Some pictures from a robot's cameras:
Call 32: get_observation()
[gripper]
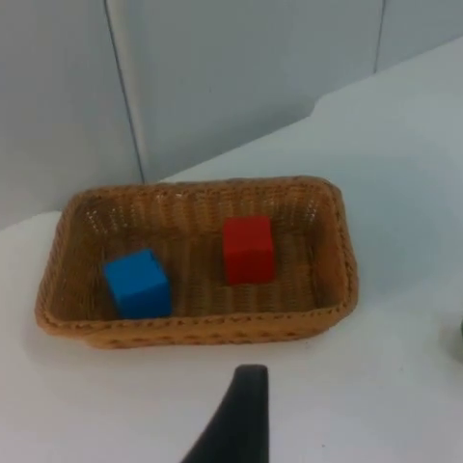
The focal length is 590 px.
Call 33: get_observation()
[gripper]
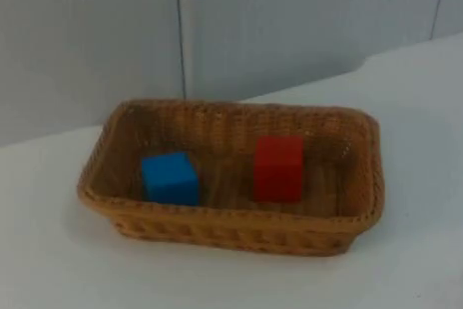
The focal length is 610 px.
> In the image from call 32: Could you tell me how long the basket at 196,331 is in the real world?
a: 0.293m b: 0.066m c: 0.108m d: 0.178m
a
